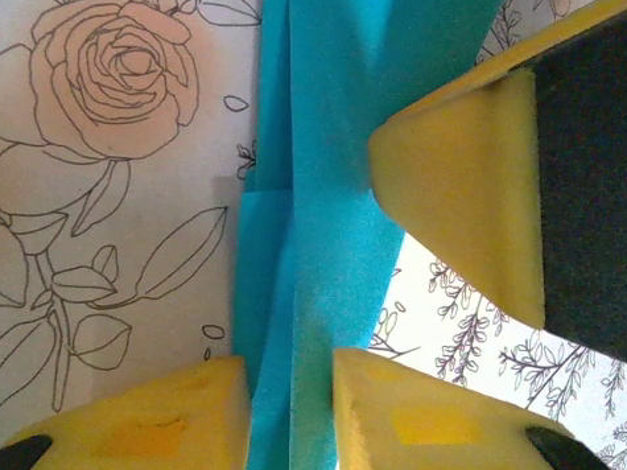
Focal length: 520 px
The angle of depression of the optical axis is 55°.
